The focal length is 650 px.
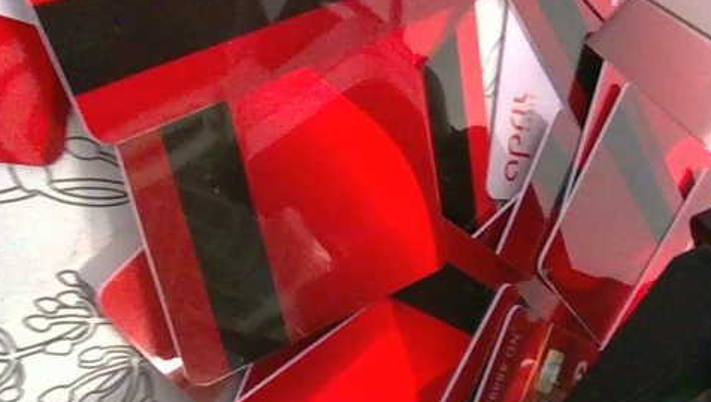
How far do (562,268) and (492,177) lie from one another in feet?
0.116

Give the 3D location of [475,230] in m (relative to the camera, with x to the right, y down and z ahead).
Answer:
(0.025, 0.007, 0.139)

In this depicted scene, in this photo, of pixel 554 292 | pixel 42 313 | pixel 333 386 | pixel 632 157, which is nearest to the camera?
pixel 42 313

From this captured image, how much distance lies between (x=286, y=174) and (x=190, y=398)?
0.038 metres

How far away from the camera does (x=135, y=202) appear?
0.282 feet

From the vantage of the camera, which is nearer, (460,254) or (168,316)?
(168,316)

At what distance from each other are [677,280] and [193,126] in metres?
0.096

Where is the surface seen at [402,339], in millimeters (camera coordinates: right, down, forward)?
(9, 26, 122)

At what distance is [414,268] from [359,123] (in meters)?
0.029

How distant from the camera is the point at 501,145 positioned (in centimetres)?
14.1

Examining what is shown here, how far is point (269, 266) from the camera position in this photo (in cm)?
10.0

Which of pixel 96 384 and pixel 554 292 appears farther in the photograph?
pixel 554 292

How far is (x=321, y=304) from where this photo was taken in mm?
107

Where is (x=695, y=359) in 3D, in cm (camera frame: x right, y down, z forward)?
(6.2, 2.9, 11.7)

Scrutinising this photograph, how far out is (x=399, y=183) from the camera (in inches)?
4.58

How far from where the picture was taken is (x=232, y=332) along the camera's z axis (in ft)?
0.319

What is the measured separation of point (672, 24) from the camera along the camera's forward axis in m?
0.085

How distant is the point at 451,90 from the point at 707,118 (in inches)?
2.34

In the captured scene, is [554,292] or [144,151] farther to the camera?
[554,292]

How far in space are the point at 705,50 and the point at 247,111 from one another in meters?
0.060

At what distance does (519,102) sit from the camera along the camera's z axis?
0.144m

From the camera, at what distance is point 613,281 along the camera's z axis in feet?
0.588

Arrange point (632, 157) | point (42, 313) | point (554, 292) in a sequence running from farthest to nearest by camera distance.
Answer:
point (632, 157), point (554, 292), point (42, 313)
